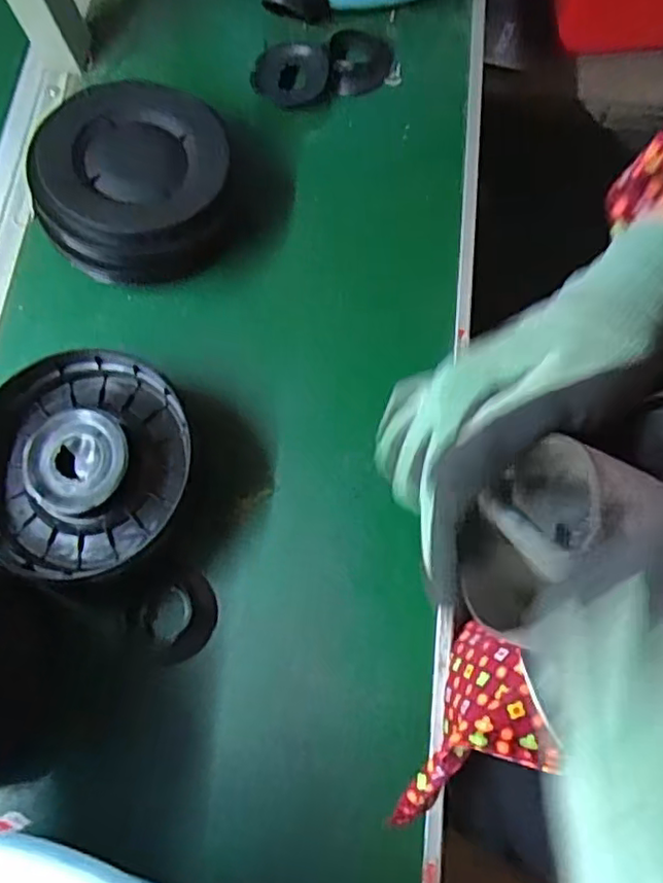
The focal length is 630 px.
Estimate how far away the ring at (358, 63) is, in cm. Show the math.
Edges: (356, 29), (356, 96)
True size ≈ 5.6 cm
Apparent size = 96 − 29 = 67 px
Distance from the camera = focal length × true size / apparent size = 630 × 5.6 / 67 = 52.7 cm
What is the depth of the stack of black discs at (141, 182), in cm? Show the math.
Edges: (128, 80), (128, 285)
True size ≈ 14.8 cm
Apparent size = 285 − 80 = 205 px
Distance from the camera = focal length × true size / apparent size = 630 × 14.8 / 205 = 45.5 cm
